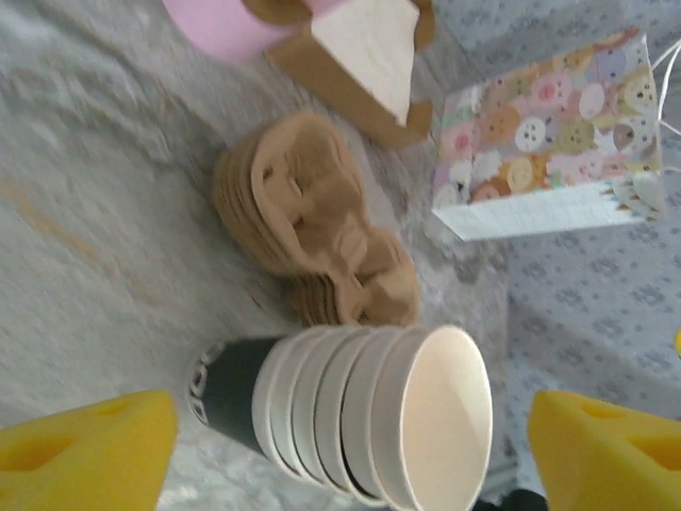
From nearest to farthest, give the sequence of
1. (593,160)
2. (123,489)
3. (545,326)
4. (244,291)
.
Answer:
1. (123,489)
2. (244,291)
3. (593,160)
4. (545,326)

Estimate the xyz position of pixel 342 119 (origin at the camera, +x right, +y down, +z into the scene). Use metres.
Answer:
(-0.004, -0.151, 0.463)

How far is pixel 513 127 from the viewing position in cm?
56.6

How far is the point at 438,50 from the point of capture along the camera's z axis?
67.4cm

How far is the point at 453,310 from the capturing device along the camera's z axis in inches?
25.12

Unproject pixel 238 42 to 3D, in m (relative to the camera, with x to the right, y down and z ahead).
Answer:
(-0.082, -0.165, 0.319)

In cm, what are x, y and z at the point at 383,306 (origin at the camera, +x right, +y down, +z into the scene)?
(3.5, 4.6, 39.0)

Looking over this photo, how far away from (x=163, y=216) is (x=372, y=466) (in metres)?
0.22

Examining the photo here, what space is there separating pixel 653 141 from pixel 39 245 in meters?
0.56

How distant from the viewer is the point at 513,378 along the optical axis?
0.85 m

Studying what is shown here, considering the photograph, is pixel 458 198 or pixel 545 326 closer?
pixel 458 198

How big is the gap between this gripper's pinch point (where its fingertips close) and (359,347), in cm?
11.2

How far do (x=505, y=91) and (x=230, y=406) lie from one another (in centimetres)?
56.5

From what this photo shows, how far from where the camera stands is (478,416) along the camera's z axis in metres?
0.22

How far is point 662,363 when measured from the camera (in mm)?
706

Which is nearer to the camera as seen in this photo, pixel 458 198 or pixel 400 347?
pixel 400 347

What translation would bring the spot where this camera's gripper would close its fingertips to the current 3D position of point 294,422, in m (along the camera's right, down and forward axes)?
(-0.027, 0.048, 0.116)

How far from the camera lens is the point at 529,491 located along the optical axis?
505mm

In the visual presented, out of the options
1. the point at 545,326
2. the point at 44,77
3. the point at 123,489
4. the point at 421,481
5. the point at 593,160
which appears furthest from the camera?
the point at 545,326

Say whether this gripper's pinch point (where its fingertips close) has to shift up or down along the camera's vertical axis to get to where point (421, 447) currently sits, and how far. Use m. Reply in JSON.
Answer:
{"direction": "down", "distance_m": 0.059}

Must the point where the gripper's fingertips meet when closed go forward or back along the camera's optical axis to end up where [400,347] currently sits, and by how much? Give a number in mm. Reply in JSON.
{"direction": "forward", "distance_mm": 97}

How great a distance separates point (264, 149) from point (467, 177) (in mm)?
394

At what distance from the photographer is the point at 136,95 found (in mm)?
288

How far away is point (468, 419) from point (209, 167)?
25.7cm

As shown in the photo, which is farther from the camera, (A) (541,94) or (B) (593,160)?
(A) (541,94)

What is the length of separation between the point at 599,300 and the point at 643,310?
7.0cm

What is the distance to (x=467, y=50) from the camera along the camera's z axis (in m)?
0.80
